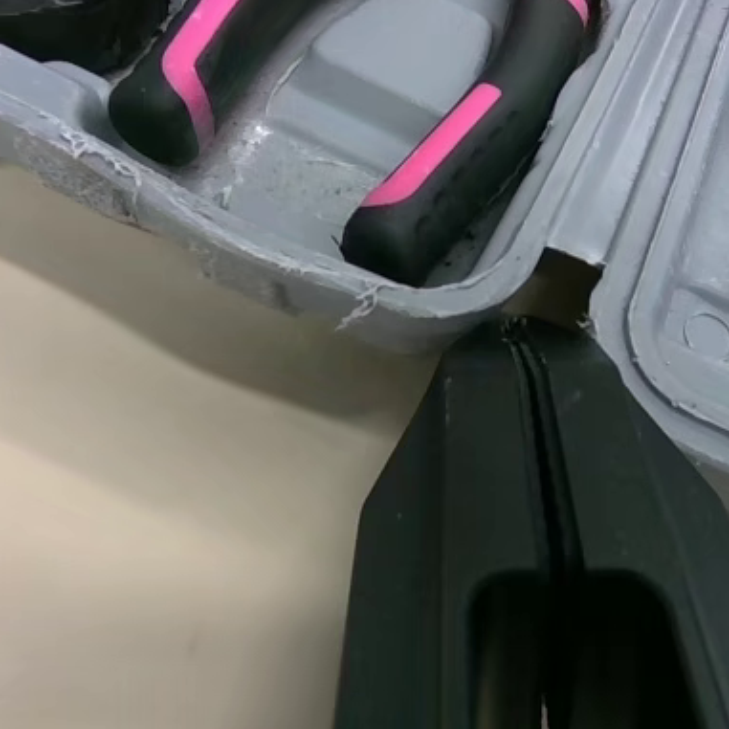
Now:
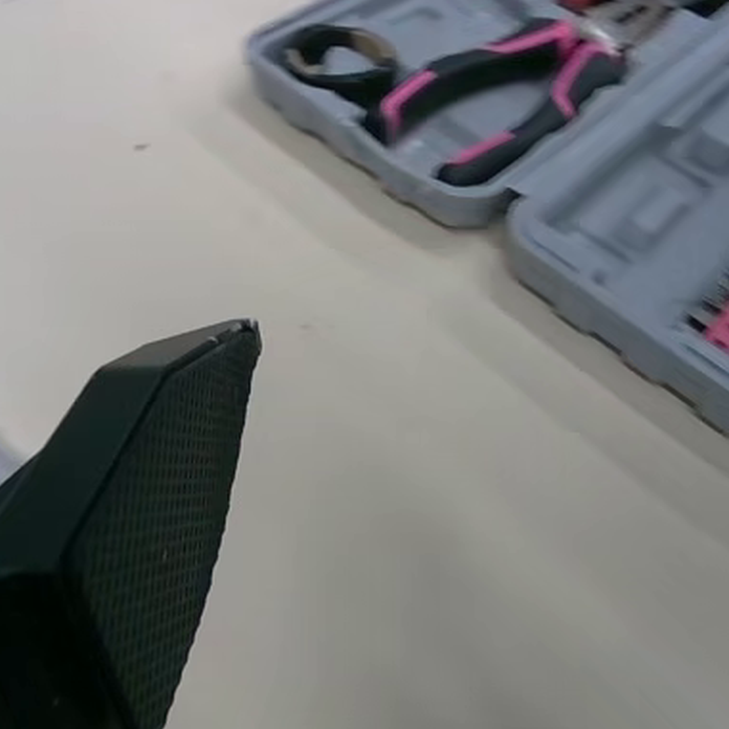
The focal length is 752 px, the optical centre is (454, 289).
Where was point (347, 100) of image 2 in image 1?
[52, 63]
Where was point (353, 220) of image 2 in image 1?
[156, 401]
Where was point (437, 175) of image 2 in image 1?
[354, 244]
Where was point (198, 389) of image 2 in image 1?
on the gripper
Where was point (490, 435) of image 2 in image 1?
out of view
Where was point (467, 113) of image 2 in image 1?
[357, 41]
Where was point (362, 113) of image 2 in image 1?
[101, 93]
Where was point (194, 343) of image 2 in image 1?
on the gripper
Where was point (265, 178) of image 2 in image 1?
out of view
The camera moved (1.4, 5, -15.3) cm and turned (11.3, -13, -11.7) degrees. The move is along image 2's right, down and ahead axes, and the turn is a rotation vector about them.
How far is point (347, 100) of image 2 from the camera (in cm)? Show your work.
In image 1: (52, 63)
Lens distortion: small
Without the rotation = (52, 63) rotated by (-11.3, 13, 11.7) degrees = (294, 178)
Shift in y = 178 - 100 = 78 px
Pixels from centre = 178 - 289 = -111 px
Depth = (focal length * move down - pixels from centre * move ahead) / shift = (752 * 5 - (-111) * (-15.3)) / 78 = (3760 - 1698.3) / 78 = 2061.7 / 78 = 26.4 cm
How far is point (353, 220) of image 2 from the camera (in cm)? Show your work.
In image 1: (156, 401)
Lens distortion: small
Without the rotation = (156, 401) rotated by (-11.3, 13, 11.7) degrees = (301, 500)
Shift in y = 500 - 220 = 280 px
Pixels from centre = 500 - 289 = 211 px
Depth = (focal length * move down - pixels from centre * move ahead) / shift = (752 * 5 - 211 * (-15.3)) / 280 = (3760 - (-3228.3)) / 280 = 6988.3 / 280 = 25.0 cm
